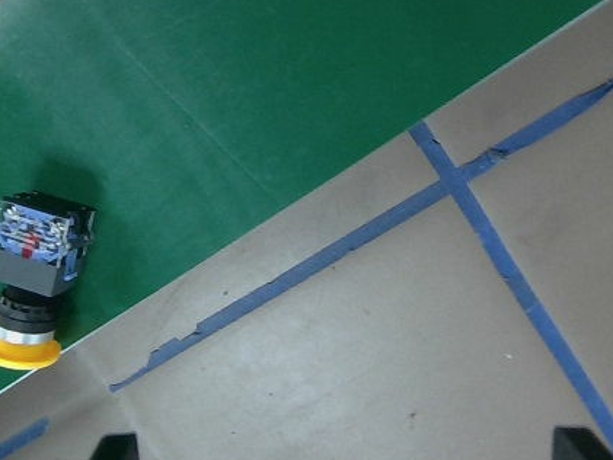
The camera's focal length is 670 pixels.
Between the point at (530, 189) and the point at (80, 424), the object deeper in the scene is the point at (80, 424).
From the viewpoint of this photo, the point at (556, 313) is 376 millimeters away.
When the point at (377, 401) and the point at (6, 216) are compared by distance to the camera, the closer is the point at (6, 216).
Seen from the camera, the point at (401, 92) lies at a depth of 281 millimeters.
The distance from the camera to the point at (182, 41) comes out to 289 millimeters.
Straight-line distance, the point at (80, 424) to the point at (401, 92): 306 millimeters.
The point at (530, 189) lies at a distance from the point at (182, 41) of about 196 millimeters.
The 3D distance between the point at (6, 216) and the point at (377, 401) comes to 232 millimeters.
